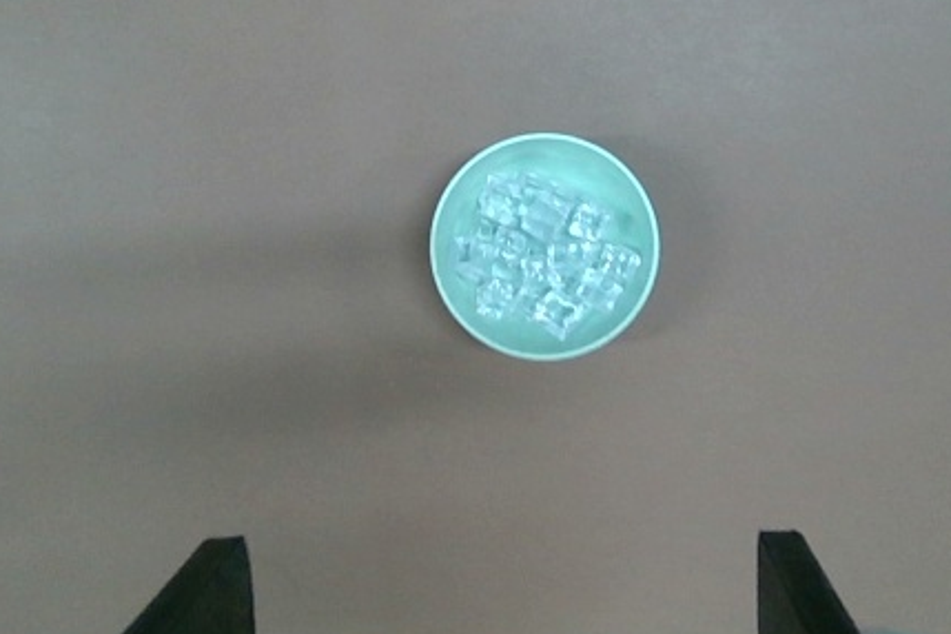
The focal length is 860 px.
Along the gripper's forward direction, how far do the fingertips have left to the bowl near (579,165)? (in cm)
~35.7 cm.
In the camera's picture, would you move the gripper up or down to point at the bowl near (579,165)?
Up.
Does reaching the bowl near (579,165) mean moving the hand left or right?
Right.
